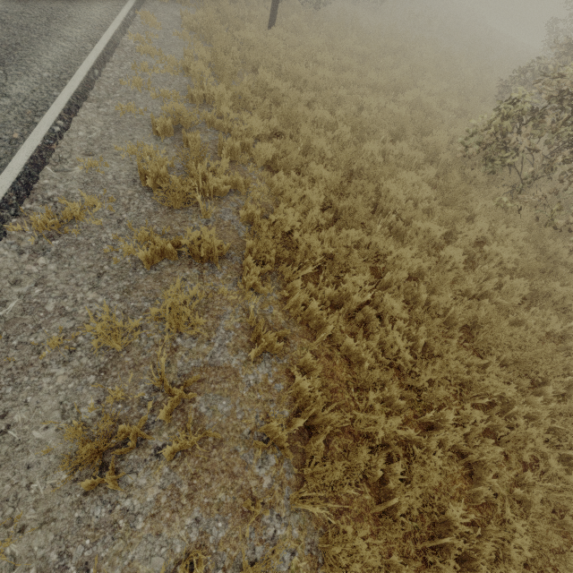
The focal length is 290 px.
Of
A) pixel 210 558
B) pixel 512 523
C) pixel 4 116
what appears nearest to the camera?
pixel 210 558

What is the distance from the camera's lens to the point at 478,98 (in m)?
11.9

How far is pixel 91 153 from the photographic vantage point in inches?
193

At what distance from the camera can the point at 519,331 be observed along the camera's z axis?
422 cm

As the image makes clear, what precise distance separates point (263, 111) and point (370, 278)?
5.22m

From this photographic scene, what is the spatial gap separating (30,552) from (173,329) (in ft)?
6.63

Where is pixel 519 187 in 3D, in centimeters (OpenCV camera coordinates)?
(572, -243, 703)

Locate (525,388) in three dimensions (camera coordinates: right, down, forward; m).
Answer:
(3.36, 1.43, 4.04)

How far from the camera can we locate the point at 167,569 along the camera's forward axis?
7.32 ft

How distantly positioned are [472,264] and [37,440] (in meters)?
7.01

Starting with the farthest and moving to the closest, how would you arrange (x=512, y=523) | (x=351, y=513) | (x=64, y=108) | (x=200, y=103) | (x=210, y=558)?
(x=200, y=103) > (x=64, y=108) > (x=512, y=523) > (x=351, y=513) > (x=210, y=558)

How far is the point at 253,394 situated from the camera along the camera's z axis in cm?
317

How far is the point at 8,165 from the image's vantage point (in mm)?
4121

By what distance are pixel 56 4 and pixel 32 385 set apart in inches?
426

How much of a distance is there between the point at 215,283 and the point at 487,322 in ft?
13.7

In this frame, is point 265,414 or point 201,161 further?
point 201,161

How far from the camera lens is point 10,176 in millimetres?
4012

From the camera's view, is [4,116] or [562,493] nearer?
[562,493]

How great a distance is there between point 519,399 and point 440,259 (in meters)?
2.46

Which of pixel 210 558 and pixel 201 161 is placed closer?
pixel 210 558

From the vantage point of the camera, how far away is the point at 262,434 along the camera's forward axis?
9.70ft

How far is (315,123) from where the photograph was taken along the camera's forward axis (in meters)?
7.59

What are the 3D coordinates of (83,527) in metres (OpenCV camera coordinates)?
(-1.60, 1.91, 2.26)
